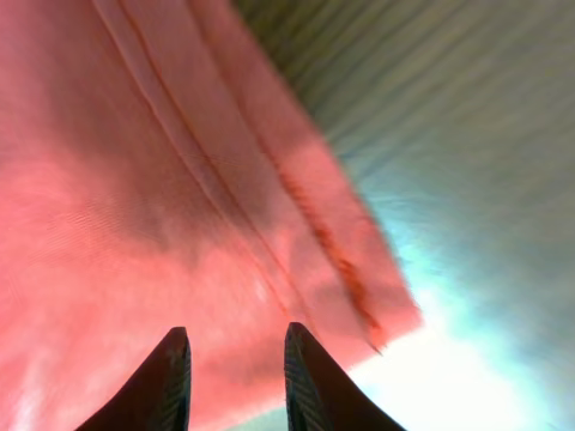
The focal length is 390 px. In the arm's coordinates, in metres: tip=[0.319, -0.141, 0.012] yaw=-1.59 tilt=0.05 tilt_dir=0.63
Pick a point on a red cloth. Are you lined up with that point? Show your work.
Red cloth: pixel (107, 199)
Going straight down, the gripper lands at: (237, 300)
Error right in the picture ≈ -0.035 m
Error up in the picture ≈ 0.032 m
Picture right, in the arm's axes = (cos(yaw), sin(yaw)) = (cos(-1.59), sin(-1.59)) = (-0.019, -1.000)
Picture up, in the arm's axes = (-sin(yaw), cos(yaw)) = (1.000, -0.019)
Move = error right × picture right + error up × picture up = -0.035 × (-0.019, -1.000) + 0.032 × (1.000, -0.019) = (0.033, 0.034) m
New position = tip + move = (0.319, -0.141) + (0.033, 0.034) = (0.352, -0.107) m
Length of the move = √(0.033² + 0.034²) = 0.047 m
Lined up (within 0.02 m)? 0.047 ≥ 0.02, so no
